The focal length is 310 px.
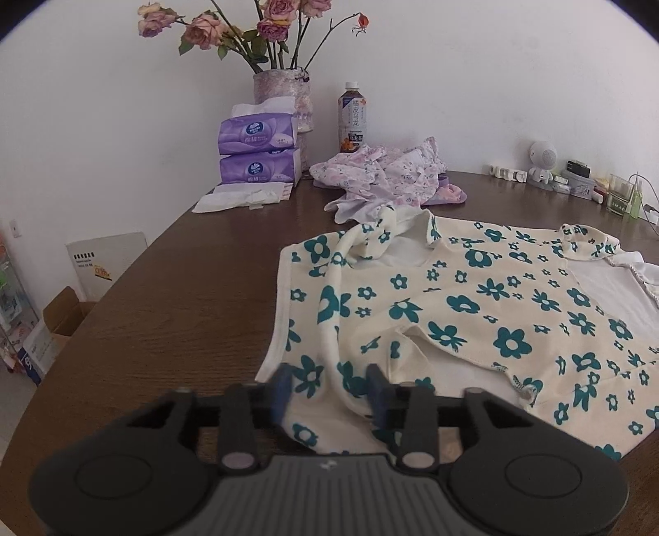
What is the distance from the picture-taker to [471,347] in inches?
7.54

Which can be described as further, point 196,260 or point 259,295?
point 196,260

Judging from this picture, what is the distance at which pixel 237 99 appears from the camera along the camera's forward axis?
609 mm

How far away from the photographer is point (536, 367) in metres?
0.170

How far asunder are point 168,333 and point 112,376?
0.194ft

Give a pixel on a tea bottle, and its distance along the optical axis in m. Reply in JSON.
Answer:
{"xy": [353, 118], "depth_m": 0.589}

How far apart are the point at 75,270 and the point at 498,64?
1546mm

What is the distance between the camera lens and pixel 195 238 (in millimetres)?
365

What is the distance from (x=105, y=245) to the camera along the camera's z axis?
0.821m

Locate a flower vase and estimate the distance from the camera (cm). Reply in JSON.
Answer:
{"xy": [284, 90], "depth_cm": 51.1}

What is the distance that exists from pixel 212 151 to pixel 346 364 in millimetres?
728

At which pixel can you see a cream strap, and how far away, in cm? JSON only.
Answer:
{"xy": [334, 297], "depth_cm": 19.8}

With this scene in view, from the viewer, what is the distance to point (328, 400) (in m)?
0.160

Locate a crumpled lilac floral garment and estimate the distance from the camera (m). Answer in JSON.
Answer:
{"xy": [383, 173], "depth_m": 0.502}

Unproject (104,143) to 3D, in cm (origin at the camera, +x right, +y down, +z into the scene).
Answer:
(-66.8, -46.0, 64.0)

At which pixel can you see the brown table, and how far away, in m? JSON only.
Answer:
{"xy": [185, 289], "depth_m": 0.270}

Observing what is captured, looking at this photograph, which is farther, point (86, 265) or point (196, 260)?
point (86, 265)

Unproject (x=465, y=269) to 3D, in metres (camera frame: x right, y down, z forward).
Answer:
(0.134, -0.028, 0.278)

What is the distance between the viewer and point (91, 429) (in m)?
0.141

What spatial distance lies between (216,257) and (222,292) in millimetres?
75

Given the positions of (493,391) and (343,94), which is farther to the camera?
(343,94)

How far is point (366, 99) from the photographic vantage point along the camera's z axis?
61.6 cm
